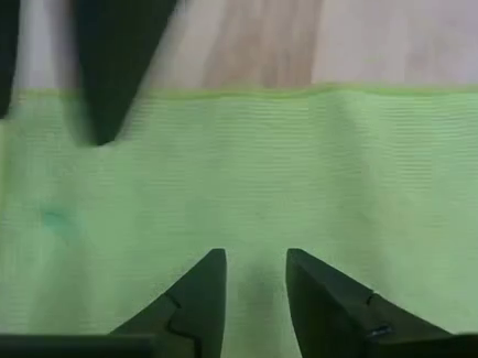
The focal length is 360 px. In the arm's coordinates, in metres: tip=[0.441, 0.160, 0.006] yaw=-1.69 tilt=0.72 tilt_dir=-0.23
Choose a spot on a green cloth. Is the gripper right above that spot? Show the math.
Green cloth: at (410, 182)
Spot straight below the gripper: (246, 272)
Gap right in the picture ≈ 0.069 m
Gap up in the picture ≈ 0.038 m
Picture right, in the arm's axes = (cos(yaw), sin(yaw)) = (cos(-1.69), sin(-1.69)) = (-0.119, -0.993)
Picture up, in the arm's axes = (-sin(yaw), cos(yaw)) = (0.993, -0.119)
Move = gap right × picture right + gap up × picture up = 0.069 × (-0.119, -0.993) + 0.038 × (0.993, -0.119) = (0.030, -0.073) m
New position = tip + move = (0.441, 0.160) + (0.030, -0.073) = (0.471, 0.087) m
Distance to move = √(0.030² + (-0.073)²) = 0.079 m
Lined up (within 0.02 m)? 0.079 ≥ 0.02, so no
